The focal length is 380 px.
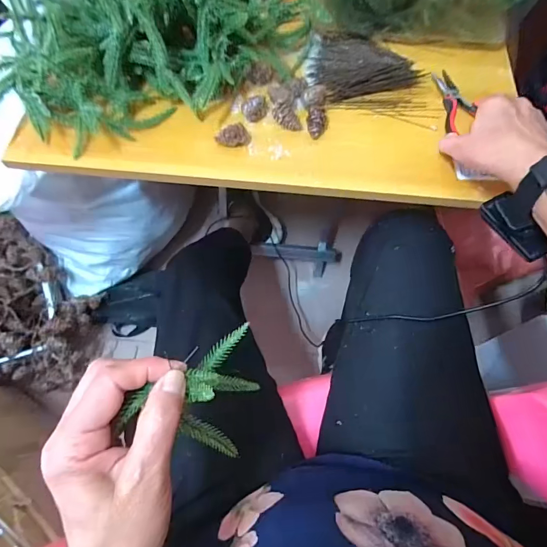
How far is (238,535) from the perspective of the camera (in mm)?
308

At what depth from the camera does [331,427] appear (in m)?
0.441

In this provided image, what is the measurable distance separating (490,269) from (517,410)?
21.19 inches

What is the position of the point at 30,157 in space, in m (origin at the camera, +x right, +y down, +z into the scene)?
(-0.273, -0.130, 0.425)

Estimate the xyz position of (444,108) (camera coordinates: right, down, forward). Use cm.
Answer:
(20.8, -20.1, 46.0)

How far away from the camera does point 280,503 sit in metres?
0.319

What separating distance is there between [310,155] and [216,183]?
114 mm

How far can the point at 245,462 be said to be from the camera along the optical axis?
38.1 centimetres

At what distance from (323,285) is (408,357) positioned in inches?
19.69

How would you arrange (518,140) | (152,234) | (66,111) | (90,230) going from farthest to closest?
(152,234), (90,230), (66,111), (518,140)

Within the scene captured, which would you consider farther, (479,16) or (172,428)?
(479,16)

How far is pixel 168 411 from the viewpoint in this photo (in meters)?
0.207

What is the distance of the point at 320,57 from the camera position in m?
0.492

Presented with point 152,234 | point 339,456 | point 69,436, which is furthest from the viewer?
point 152,234

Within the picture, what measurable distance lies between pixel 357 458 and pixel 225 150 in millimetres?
361

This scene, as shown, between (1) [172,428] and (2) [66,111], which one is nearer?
(1) [172,428]

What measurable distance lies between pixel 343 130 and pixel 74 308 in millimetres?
636

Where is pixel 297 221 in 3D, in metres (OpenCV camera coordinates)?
(0.062, -0.136, 0.989)

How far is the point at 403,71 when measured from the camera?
480 mm

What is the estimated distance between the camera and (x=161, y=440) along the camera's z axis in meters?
0.201

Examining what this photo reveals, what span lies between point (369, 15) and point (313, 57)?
0.086 metres

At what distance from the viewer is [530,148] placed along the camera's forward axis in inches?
12.44
